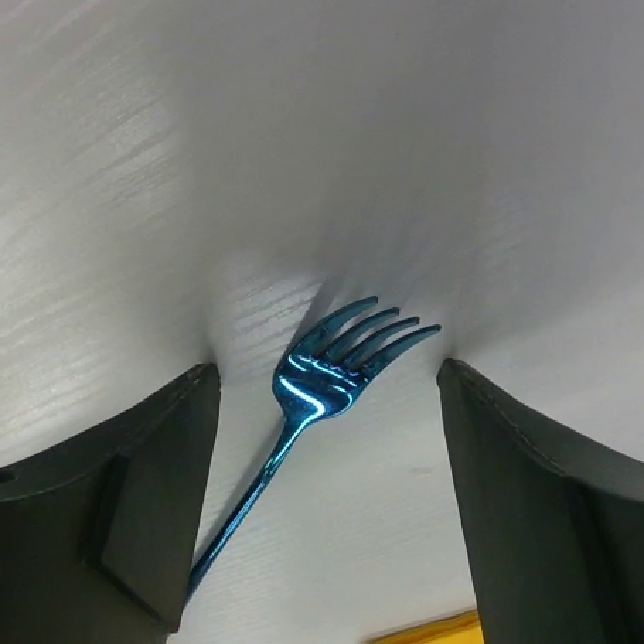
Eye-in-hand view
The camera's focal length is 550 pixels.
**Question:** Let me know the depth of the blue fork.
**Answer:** Roughly 15 centimetres

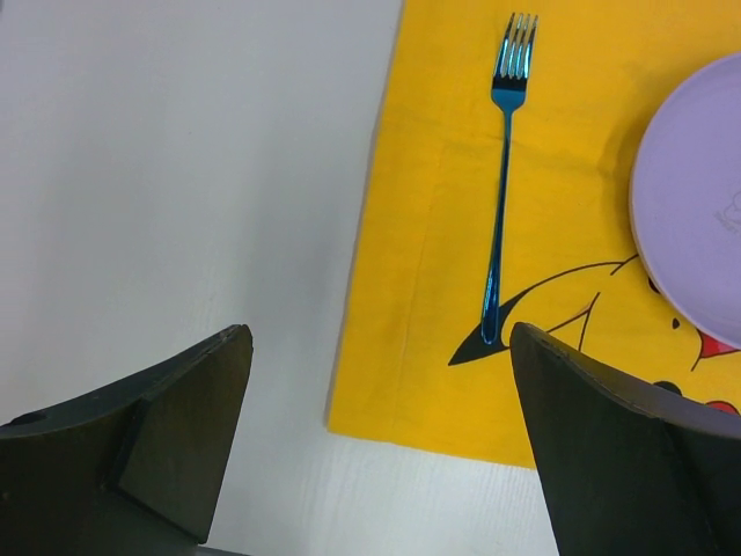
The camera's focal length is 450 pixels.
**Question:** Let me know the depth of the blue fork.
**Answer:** Roughly 31 centimetres

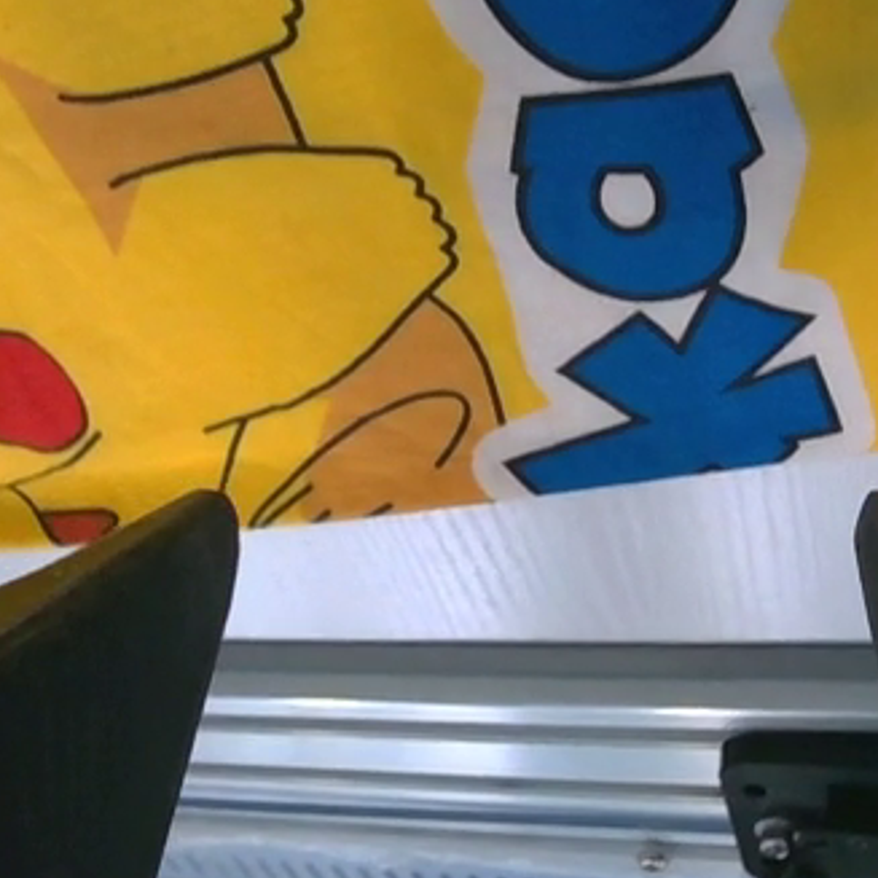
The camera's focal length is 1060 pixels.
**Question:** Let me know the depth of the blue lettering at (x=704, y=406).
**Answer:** Roughly 22 centimetres

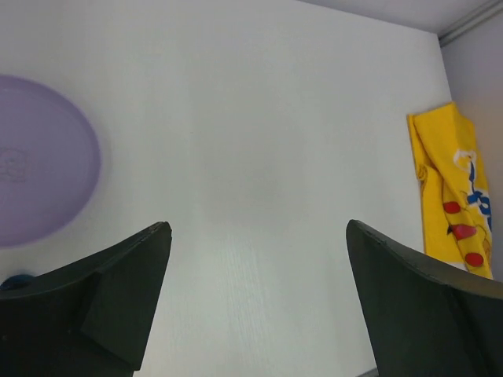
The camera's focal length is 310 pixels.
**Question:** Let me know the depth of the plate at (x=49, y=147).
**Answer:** Roughly 38 centimetres

